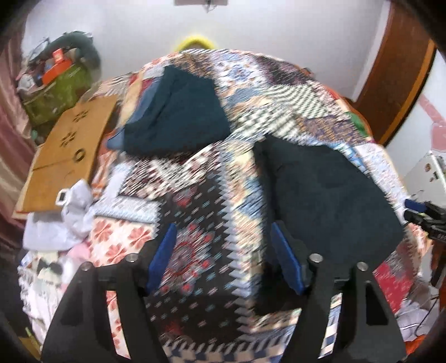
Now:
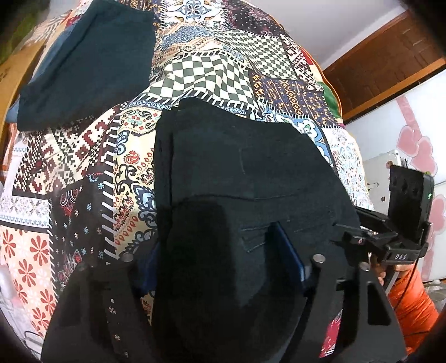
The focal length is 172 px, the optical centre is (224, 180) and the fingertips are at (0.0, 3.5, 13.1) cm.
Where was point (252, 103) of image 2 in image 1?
[299, 136]
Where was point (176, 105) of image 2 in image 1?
[256, 139]
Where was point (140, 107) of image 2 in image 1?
[234, 142]
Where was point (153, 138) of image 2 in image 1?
[249, 154]
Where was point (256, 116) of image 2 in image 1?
[304, 144]
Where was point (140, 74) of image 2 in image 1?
[224, 124]
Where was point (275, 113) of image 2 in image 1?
[317, 142]
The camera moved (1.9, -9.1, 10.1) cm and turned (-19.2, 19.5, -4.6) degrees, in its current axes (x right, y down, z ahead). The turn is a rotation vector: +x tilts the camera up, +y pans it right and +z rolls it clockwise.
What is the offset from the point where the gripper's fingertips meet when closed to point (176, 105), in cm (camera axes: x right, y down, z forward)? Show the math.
In image 1: (256, 139)
Lens distortion: too large to triangulate
Depth by eye ≈ 16.5 cm
Right of the camera ≈ -5.0 cm
Down from the camera ≈ -7.9 cm
Offset = (right, down, depth) - fingertips = (-5.0, -7.9, 16.5) - (0.0, 3.5, 13.1) = (-5.0, -11.4, 3.4) cm
Would closing now pinch that exact spot? no
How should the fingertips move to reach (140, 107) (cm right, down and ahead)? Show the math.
In image 1: (234, 142)
Lens distortion: too large to triangulate
Depth by eye ≈ 15.6 cm
Right of the camera ≈ -8.9 cm
Down from the camera ≈ -7.7 cm
Offset = (right, down, depth) - fingertips = (-8.9, -7.7, 15.6) - (0.0, 3.5, 13.1) = (-8.9, -11.2, 2.5) cm
Would closing now pinch that exact spot? no
